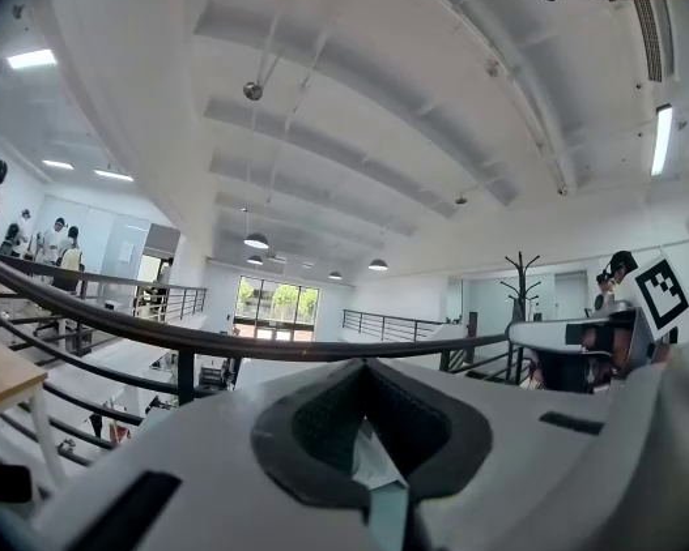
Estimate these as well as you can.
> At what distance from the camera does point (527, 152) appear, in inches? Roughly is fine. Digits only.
85
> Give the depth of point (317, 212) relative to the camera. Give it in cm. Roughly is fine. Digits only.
526
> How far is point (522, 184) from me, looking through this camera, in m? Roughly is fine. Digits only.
2.93
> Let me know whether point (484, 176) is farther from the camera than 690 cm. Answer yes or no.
no
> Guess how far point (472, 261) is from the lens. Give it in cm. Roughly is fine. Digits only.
431
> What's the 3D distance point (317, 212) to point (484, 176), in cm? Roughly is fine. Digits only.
411
